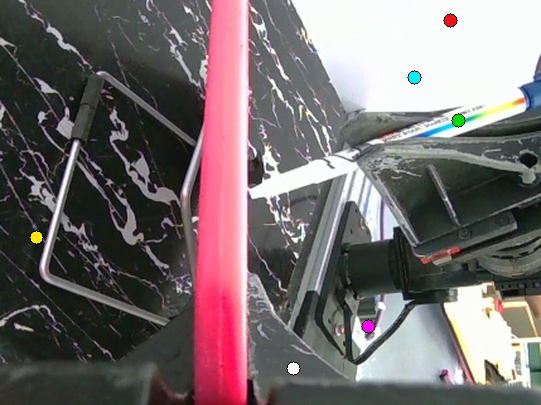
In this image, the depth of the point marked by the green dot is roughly 0.216 m.
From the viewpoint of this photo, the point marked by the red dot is 0.672 m away.
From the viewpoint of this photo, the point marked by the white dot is 0.080 m away.
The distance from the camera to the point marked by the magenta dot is 0.623 m.
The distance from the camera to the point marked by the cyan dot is 0.745 m.
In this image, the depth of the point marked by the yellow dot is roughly 0.267 m.
